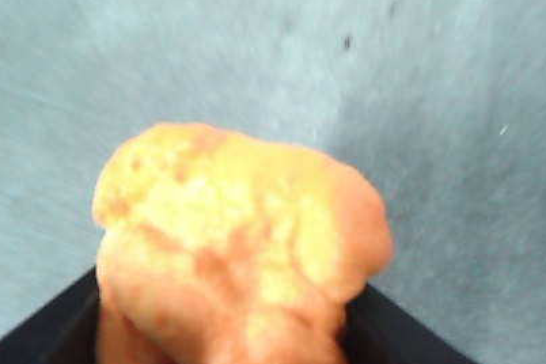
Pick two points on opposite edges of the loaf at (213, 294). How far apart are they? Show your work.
Real size ≈ 4.0 cm
Endpoints: (99, 289), (349, 302)
Size in the image = √((349 − 99)² + (302 − 289)²) = 250 px
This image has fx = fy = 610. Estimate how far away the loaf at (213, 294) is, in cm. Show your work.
Distance = focal length × real size / size in the image = 610 × 4.0 / 250 = 9.8 cm
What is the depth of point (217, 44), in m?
0.250
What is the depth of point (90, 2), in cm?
26.8
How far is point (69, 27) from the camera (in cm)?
26.6
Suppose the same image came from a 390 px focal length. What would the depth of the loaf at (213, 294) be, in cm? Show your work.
Distance = focal length × real size / size in the image = 390 × 4.0 / 250 = 6.2 cm
